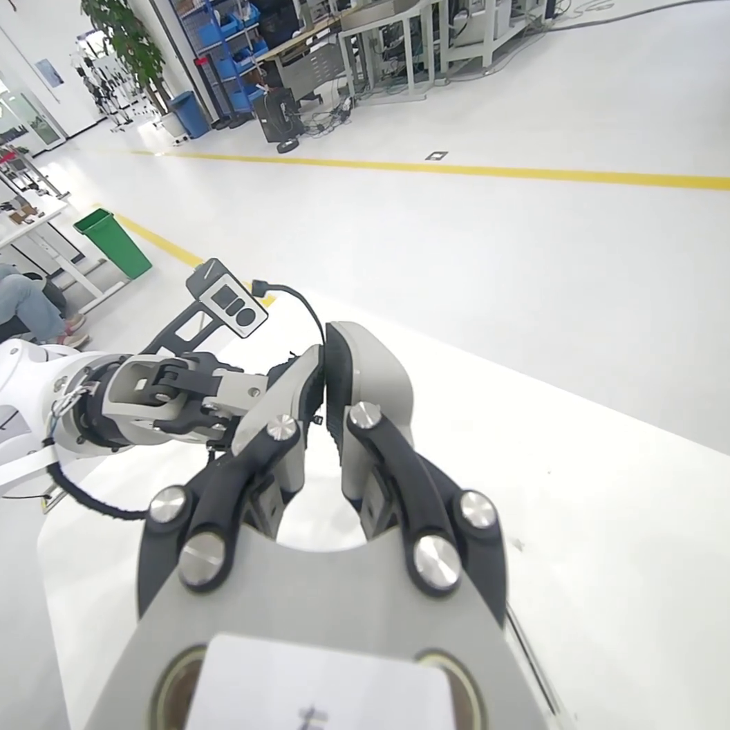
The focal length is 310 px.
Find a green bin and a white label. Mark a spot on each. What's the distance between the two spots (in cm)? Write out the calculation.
Green bin: at (100, 227), depth ≈ 223.6 cm
White label: at (254, 683), depth ≈ 4.3 cm
Gap in the image plane ≈ 182.9 cm
Depth gap = 223.6 - 4.3 = 219.3 cm
Straight-line distance = sqrt(gap in the image plane^2 + depth gap^2) = sqrt(182.9^2 + 219.3^2) = 285.6 cm
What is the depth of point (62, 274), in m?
3.050
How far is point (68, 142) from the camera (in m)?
5.582
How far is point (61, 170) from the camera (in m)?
5.281
